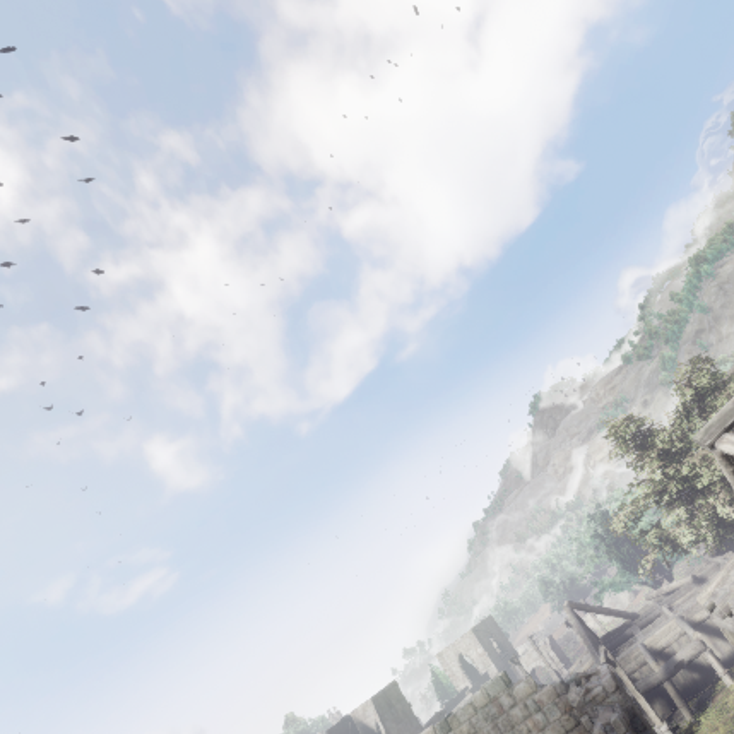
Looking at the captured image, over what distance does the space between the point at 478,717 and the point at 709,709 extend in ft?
44.0

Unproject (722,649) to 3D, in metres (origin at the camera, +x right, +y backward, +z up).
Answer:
(17.02, -23.54, -13.47)

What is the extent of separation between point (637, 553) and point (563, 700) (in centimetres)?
3120

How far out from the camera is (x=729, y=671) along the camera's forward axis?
22.6 meters

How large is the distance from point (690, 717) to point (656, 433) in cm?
1260

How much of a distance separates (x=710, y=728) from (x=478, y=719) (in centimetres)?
1279

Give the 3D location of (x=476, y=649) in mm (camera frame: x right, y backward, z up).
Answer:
(12620, -58468, -31925)

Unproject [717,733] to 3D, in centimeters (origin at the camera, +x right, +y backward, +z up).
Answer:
(1385, -1923, -1442)

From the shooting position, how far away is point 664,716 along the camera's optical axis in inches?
929

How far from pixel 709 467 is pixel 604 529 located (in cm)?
2360

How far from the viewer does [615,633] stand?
3282 cm

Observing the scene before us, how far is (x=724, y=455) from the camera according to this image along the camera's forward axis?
10.9m

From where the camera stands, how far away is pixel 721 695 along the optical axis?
21526mm

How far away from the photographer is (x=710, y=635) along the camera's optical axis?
23920 millimetres

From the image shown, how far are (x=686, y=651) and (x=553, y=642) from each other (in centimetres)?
3918

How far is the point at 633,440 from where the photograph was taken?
80.7 feet

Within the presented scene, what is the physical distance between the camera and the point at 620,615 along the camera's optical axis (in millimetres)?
30734

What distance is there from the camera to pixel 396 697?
4407 centimetres
